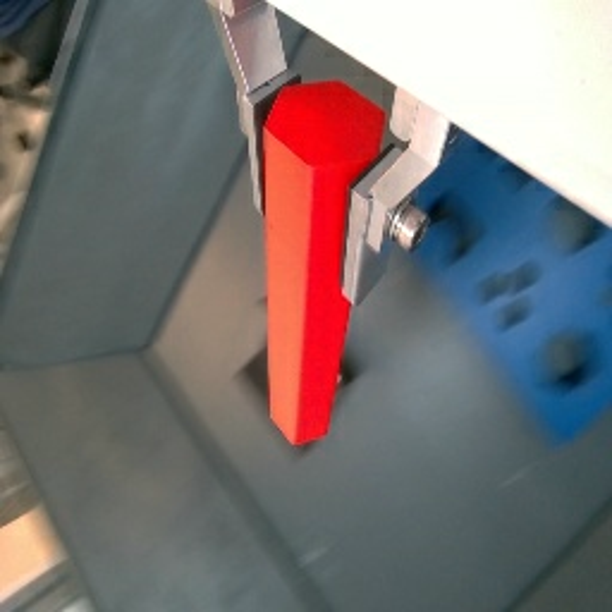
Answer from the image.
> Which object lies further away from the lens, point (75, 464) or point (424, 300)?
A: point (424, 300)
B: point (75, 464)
B
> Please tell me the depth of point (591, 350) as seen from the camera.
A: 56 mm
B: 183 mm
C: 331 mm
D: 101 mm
C
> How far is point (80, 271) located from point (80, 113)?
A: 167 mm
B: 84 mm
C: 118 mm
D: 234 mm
A
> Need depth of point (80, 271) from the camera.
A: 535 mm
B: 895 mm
A
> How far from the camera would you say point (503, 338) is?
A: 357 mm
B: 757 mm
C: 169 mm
A
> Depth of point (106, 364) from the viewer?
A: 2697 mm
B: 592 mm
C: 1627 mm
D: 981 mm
B
